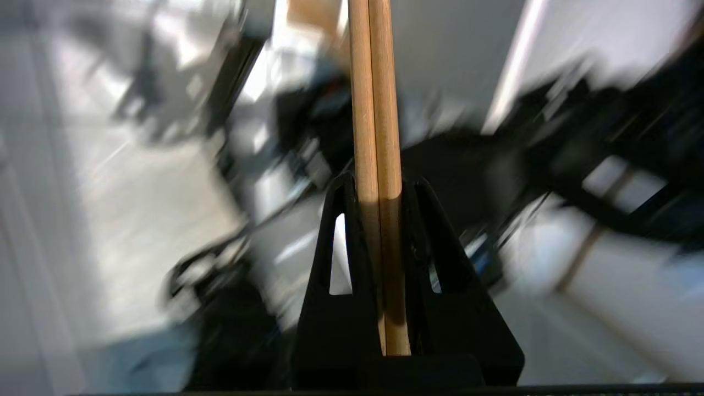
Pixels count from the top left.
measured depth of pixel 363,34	4.6 in
